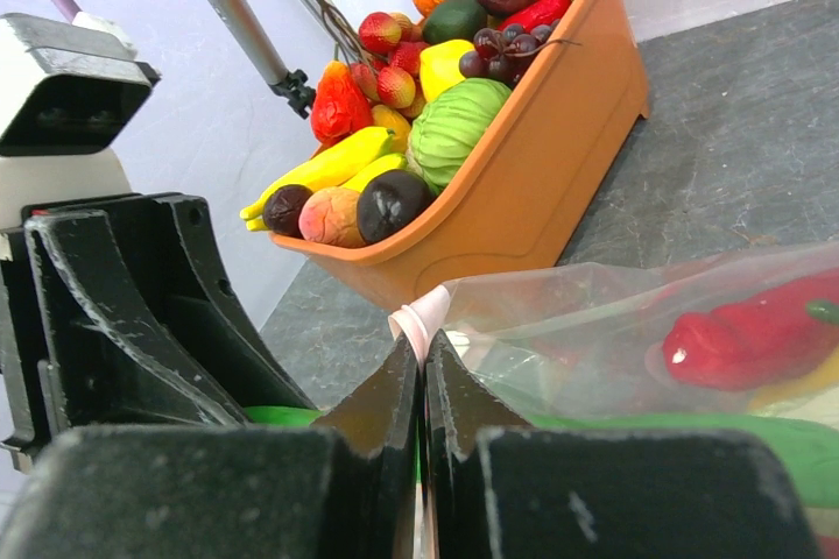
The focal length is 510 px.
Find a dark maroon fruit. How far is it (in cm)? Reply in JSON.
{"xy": [283, 206], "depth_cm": 45.4}
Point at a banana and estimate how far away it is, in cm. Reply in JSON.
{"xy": [338, 163], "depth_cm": 46.9}
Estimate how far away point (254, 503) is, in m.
0.031
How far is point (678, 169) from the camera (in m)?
0.454
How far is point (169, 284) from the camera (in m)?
0.209
